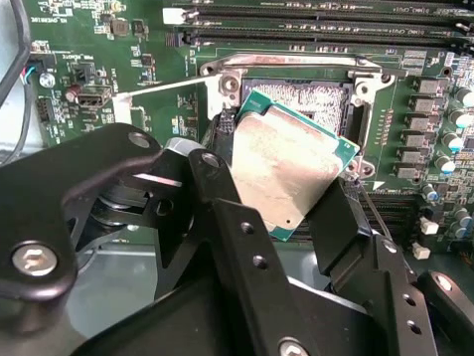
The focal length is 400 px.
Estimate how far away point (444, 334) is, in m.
0.10
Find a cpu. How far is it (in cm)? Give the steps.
Location: (288, 169)
Edges: (233, 145), (322, 194)
Span in the image = sqrt((322 - 233)^2 + (194 - 145)^2) = 102 px
Real span: about 4.0 cm
Depth = focal length * real span / span in the image = 400 * 4.0 / 102 = 15.7 cm
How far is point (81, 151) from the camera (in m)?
0.10
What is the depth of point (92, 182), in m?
0.09
